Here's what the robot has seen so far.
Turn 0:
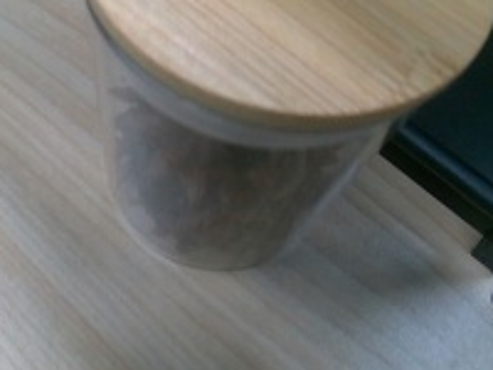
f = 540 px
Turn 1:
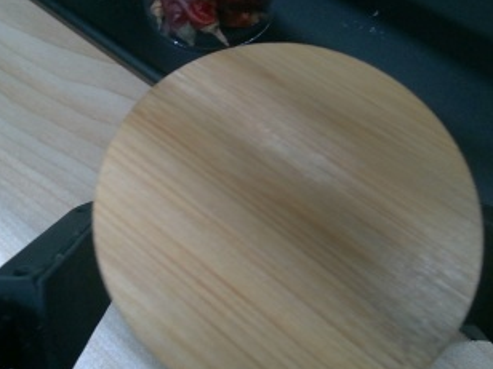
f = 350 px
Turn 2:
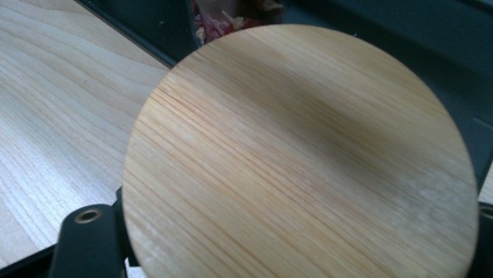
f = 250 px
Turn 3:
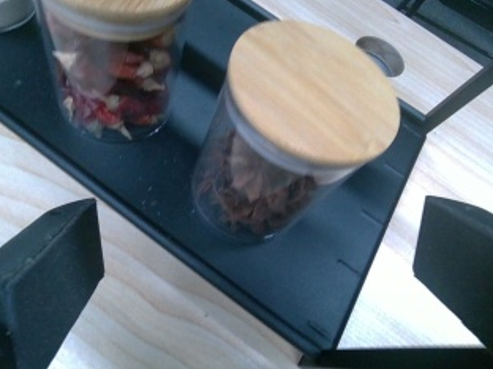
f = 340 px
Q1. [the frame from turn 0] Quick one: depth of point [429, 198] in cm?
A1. 17.0 centimeters or so.

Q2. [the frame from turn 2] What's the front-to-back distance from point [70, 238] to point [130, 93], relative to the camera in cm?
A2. It's 10.6 centimeters deeper.

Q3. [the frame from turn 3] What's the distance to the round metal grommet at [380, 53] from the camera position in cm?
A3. It's about 33.6 centimeters away.

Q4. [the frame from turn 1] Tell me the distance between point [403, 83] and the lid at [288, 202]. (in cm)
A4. Estimated: 13.2 centimeters.

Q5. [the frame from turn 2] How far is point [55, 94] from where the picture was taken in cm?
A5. 16.9 centimeters.

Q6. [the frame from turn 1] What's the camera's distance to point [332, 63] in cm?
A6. Point [332, 63] sits about 7.2 centimeters away.

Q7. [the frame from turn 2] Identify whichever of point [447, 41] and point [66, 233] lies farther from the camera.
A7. It's point [447, 41].

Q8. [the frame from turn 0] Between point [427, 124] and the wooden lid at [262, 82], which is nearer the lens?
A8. The wooden lid at [262, 82] is in front.

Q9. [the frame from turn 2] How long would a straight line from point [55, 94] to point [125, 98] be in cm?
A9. Best guess: 4.7 centimeters.

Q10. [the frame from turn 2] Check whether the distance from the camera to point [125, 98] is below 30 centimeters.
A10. Yep

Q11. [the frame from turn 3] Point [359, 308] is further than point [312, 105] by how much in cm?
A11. Point [359, 308] sits 8.0 centimeters further back.

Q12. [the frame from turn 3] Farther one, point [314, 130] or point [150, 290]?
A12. I'd go with point [150, 290].

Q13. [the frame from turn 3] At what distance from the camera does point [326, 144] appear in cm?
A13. The depth is 11.6 centimeters.

